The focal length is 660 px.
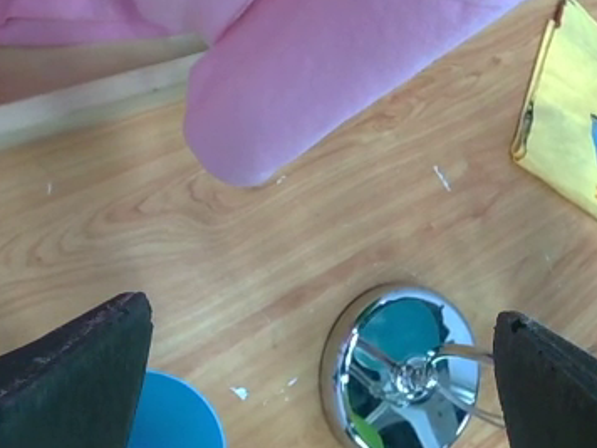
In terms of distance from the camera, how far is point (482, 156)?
59.8 centimetres

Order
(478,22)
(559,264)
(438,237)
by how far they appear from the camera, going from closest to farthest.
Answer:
1. (478,22)
2. (438,237)
3. (559,264)

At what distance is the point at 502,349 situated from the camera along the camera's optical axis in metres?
0.139

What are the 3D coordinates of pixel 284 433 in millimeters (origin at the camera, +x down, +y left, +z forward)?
(156, 10, 485)

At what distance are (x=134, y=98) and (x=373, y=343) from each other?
25.0 centimetres

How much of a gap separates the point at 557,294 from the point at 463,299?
0.393 feet

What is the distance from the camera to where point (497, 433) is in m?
0.579

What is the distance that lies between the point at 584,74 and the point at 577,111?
0.046 m

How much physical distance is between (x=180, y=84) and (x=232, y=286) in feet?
0.481

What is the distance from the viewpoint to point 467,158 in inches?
23.17

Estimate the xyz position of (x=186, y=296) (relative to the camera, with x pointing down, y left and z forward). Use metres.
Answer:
(0.050, 0.078, 0.461)

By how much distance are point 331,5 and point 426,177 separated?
1.195 ft

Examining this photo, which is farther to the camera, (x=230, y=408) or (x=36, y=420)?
(x=230, y=408)

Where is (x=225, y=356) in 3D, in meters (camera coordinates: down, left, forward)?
(0.095, 0.052, 0.469)

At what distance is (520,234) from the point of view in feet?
2.010

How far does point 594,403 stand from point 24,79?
1.345ft

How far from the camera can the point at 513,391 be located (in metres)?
0.130

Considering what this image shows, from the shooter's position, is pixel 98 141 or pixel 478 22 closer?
pixel 478 22

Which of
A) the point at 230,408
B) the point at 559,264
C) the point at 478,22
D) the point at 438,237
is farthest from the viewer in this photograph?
the point at 559,264

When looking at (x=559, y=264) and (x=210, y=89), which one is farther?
(x=559, y=264)

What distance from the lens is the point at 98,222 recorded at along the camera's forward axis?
0.438 metres

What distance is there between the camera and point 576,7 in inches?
26.20

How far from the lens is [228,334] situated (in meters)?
0.472
